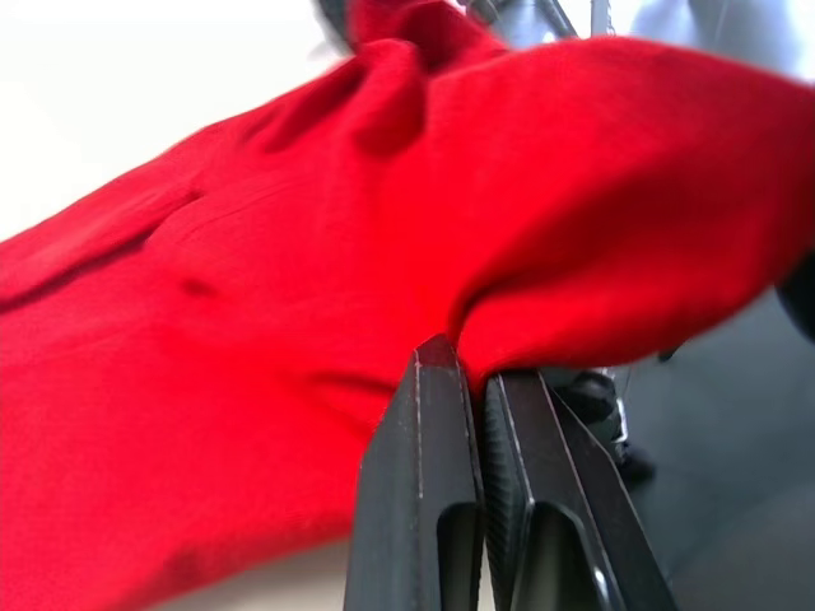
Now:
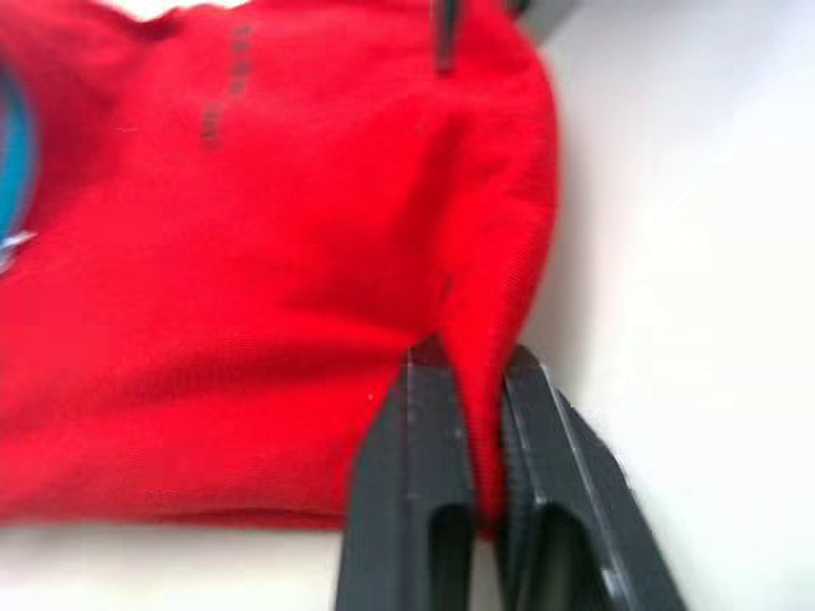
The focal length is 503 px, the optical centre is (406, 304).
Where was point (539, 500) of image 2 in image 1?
on the gripper
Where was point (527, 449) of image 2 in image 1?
on the gripper
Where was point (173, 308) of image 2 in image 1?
out of view
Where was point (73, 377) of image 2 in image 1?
out of view
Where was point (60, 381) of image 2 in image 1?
out of view
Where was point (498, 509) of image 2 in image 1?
on the gripper
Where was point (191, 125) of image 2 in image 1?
out of view
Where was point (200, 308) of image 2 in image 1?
out of view
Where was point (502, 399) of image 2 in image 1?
on the gripper
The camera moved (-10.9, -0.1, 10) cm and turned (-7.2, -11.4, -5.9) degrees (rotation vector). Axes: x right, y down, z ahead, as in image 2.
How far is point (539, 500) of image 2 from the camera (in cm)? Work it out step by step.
Same point in image 1: it moves with the camera, so can't triangulate
Estimated depth ≈ 5.8 cm
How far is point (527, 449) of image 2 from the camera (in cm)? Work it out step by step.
Same point in image 1: it moves with the camera, so can't triangulate
Estimated depth ≈ 6.3 cm
